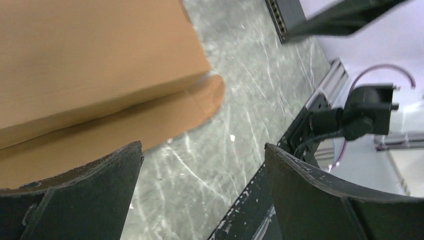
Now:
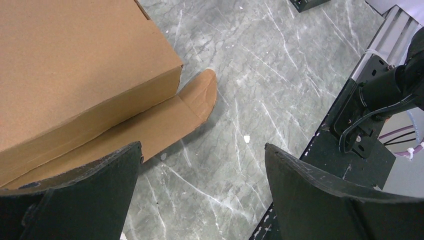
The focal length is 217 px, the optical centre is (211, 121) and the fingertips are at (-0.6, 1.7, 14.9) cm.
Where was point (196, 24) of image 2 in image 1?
[208, 30]
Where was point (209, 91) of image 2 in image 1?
[217, 94]
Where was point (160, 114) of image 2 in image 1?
[172, 103]
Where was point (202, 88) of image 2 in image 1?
[211, 90]
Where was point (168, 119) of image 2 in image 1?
[179, 110]
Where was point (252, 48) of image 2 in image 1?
[246, 64]
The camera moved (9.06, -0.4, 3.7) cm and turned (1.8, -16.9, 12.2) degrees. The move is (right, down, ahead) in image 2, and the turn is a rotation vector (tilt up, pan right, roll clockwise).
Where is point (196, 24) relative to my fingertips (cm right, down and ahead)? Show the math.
Match in image 1: (208, 30)
Lens distortion: small
Corrected for the turn = (208, 30) rotated by (-1.8, 16.9, -12.2) degrees = (254, 31)
Disparity in x = 254 - 196 = 58 px
Pixels from centre = 254 - 211 = 43 px
Depth = (focal length × move right - pixels from centre × move ahead) / disparity = (217 × 9.06 - 43 × 3.7) / 58 = (1966.02 - 159.1) / 58 = 1806.92 / 58 = 31.2 cm
Right of the camera = (x - centre x) × depth / focal length = (196 - 211) × 31.2 / 217 = -2.2 cm
Down from the camera = (y - centre y) × depth / focal length = (24 - 121) × 31.2 / 217 = -13.9 cm
From the fingertips = (right, down, depth) - fingertips = (-2.2, -13.9, 31.2) - (-0.6, 1.7, 14.9) = (-1.6, -15.6, 16.3) cm
Would closing now pinch that exact spot? no
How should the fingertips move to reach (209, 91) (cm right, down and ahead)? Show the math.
Match in image 1: (217, 94)
Lens distortion: small
Corrected for the turn = (217, 94) rotated by (-1.8, 16.9, -12.2) degrees = (277, 92)
Disparity in x = 277 - 209 = 68 px
Pixels from centre = 277 - 211 = 66 px
Depth = (focal length × move right - pixels from centre × move ahead) / disparity = (217 × 9.06 - 66 × 3.7) / 68 = (1966.02 - 244.2) / 68 = 1721.82 / 68 = 25.3 cm
Right of the camera = (x - centre x) × depth / focal length = (209 - 211) × 25.3 / 217 = -0.2 cm
Down from the camera = (y - centre y) × depth / focal length = (91 - 121) × 25.3 / 217 = -3.5 cm
From the fingertips = (right, down, depth) - fingertips = (-0.2, -3.5, 25.3) - (-0.6, 1.7, 14.9) = (0.4, -5.2, 10.4) cm
Would closing now pinch that exact spot? no
